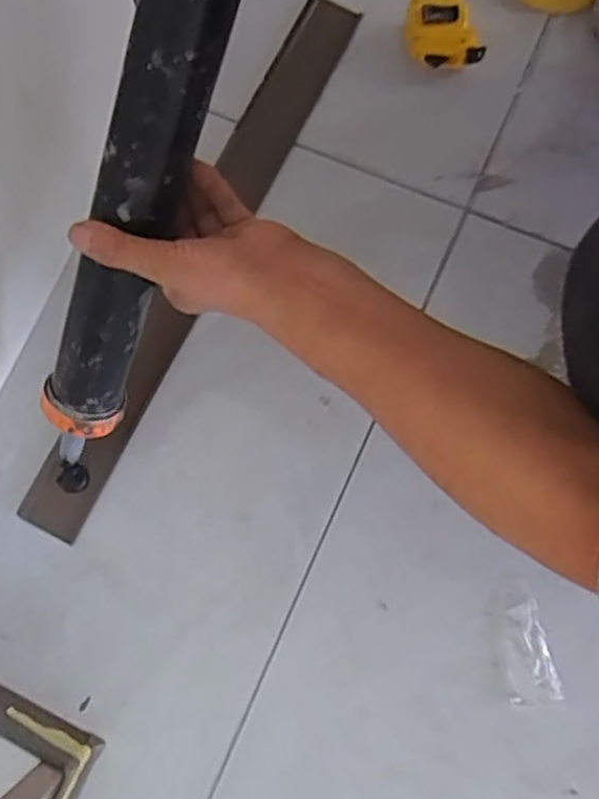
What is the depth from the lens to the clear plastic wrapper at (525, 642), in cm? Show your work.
Edges: (505, 581), (543, 704)
Physical size parallel to the image plane ≈ 10.2 cm
Size in pixels = √((543 - 505)² + (704 - 581)²) = 129 px
Focal length ≈ 710 px
Distance = focal length × physical size / size in pixels = 710 × 10.2 / 129 = 56.1 cm
